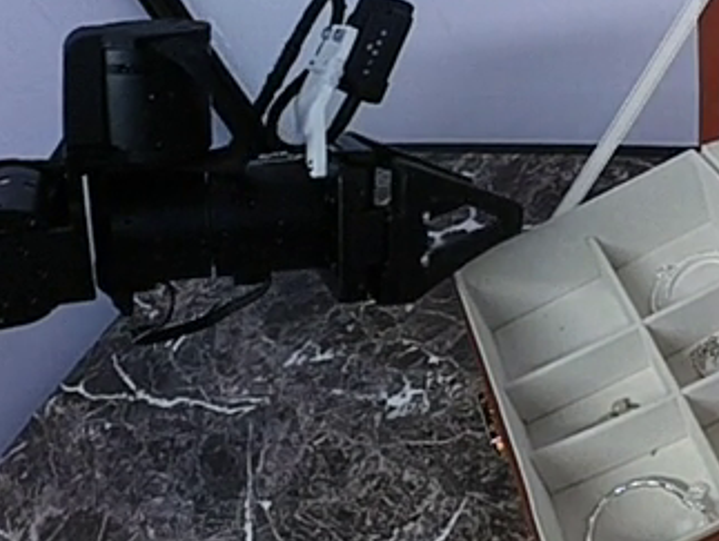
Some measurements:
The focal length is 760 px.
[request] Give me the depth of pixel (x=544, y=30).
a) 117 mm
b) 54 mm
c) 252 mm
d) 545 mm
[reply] d) 545 mm
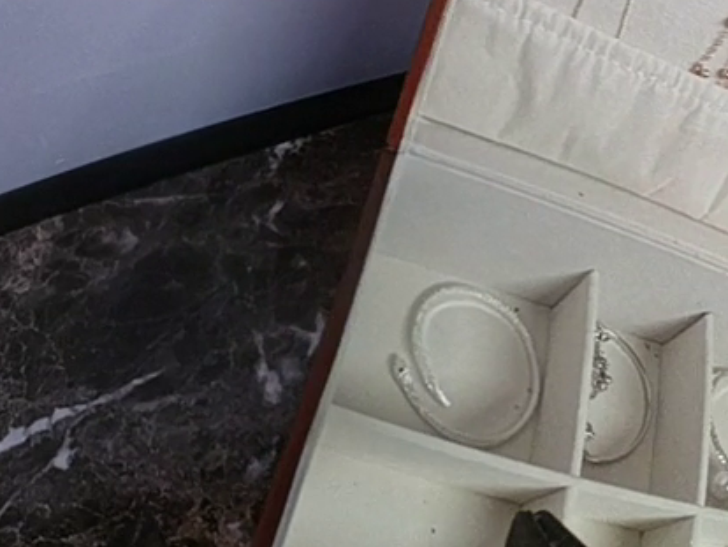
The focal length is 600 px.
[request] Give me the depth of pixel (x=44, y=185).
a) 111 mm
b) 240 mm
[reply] b) 240 mm
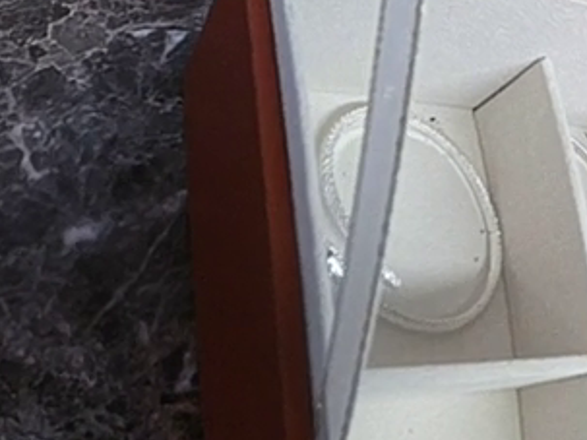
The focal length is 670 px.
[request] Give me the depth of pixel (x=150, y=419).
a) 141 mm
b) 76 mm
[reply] a) 141 mm
